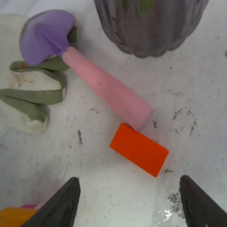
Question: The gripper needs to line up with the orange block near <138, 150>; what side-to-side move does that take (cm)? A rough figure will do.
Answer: About 1 centimeter to the right, I think.

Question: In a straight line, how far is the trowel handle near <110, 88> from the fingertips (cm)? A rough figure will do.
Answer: Estimated at 7 centimeters.

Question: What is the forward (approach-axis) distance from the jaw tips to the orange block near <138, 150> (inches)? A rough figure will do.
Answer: 1 inch in the pointing direction.

